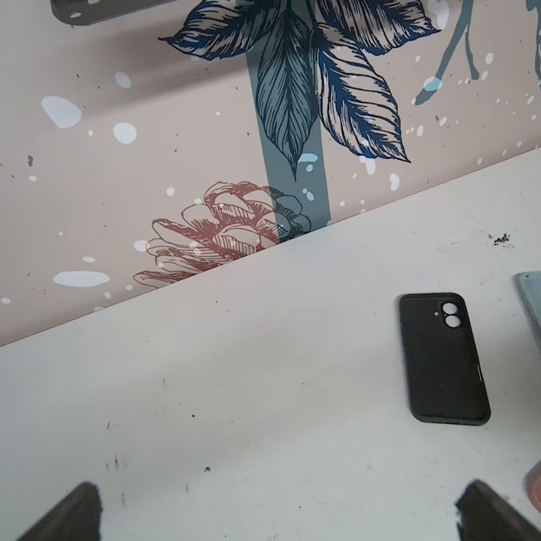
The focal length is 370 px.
- From the black case at (446, 384), is the gripper toward the left or right edge of the image?
a. left
b. right
- a
- Moving the gripper 30 centimetres ahead, are its fingertips left short of the black case at (446, 384)?
a. No
b. Yes
- a
